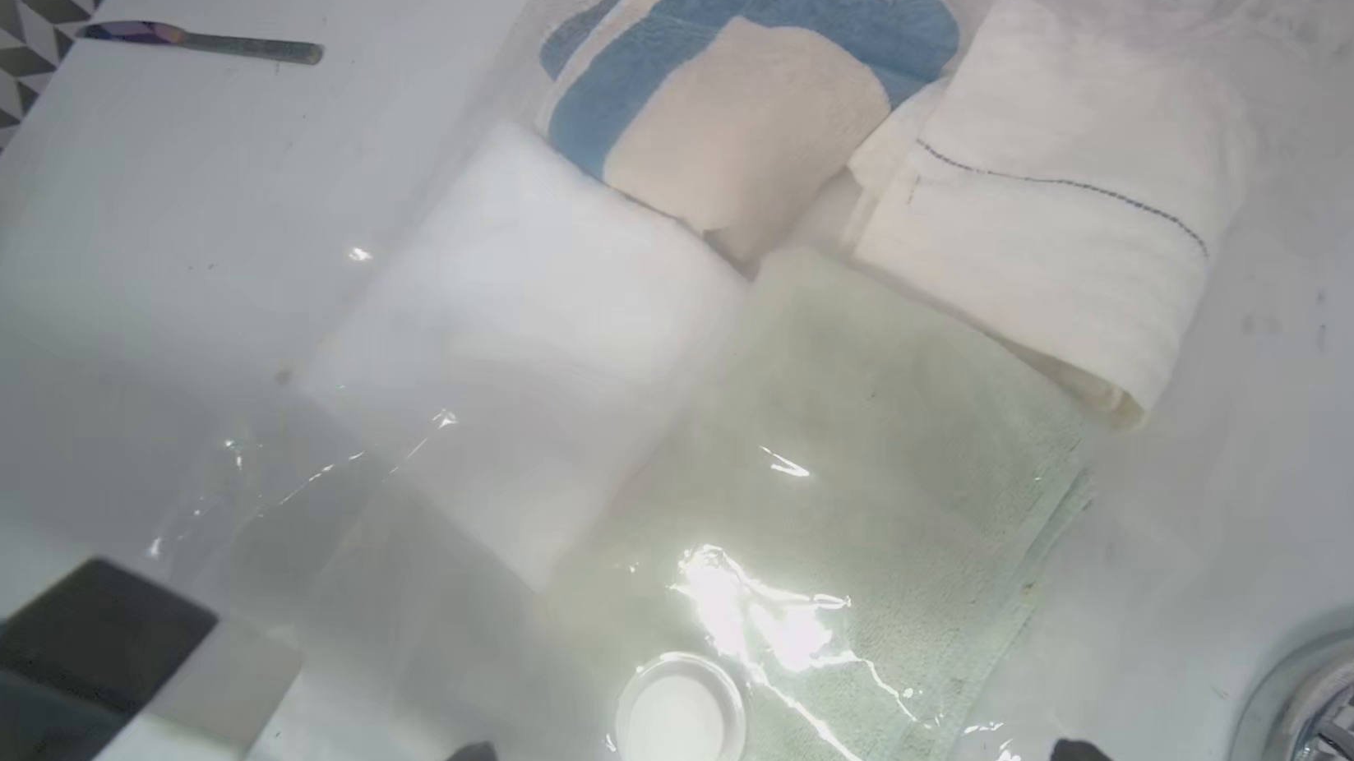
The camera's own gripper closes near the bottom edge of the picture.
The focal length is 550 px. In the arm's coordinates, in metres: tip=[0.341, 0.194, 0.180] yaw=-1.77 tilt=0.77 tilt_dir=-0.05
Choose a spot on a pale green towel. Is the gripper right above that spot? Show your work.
Pale green towel: at (895, 468)
Going straight down, the gripper lands at: (780, 680)
Gap right in the image ~ 0.051 m
Gap up in the image ~ 0.081 m
Image right, in the arm's axes = (cos(yaw), sin(yaw)) = (cos(-1.77), sin(-1.77)) = (-0.198, -0.980)
Image up, in the arm's axes = (-sin(yaw), cos(yaw)) = (0.980, -0.198)
Move = gap right * image right + gap up * image up = 0.051 * (-0.198, -0.980) + 0.081 * (0.980, -0.198) = (0.069, -0.066) m
Target = tip + move = (0.341, 0.194) + (0.069, -0.066) = (0.410, 0.128) m
Distance to move = sqrt(0.069**2 + (-0.066)**2) = 0.095 m
Lined up (within 0.02 m)? 0.095 >= 0.02, so no
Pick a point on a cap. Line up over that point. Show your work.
Cap: at (679, 735)
Going straight down, the gripper lands at: (780, 680)
Gap right in the image ~ -0.042 m
Gap up in the image ~ -0.021 m
Image right, in the arm's axes = (cos(yaw), sin(yaw)) = (cos(-1.77), sin(-1.77)) = (-0.198, -0.980)
Image up, in the arm's axes = (-sin(yaw), cos(yaw)) = (0.980, -0.198)
Move = gap right * image right + gap up * image up = -0.042 * (-0.198, -0.980) + (-0.021) * (0.980, -0.198) = (-0.012, 0.045) m
Target = tip + move = (0.341, 0.194) + (-0.012, 0.045) = (0.329, 0.239) m
Distance to move = sqrt((-0.012)**2 + 0.045**2) = 0.047 m
Lined up before the move (within 0.02 m)? 0.047 >= 0.02, so no
